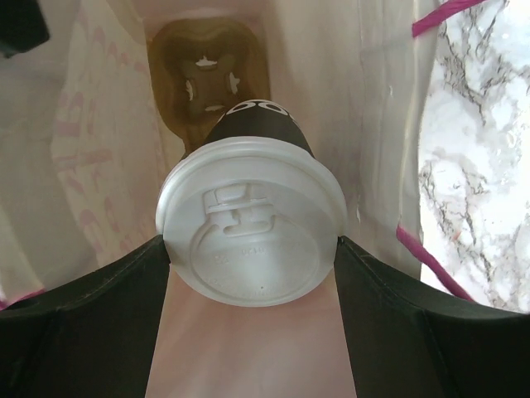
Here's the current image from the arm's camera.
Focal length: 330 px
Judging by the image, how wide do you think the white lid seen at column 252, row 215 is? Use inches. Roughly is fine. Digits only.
3
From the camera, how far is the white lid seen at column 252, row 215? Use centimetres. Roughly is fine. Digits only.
13
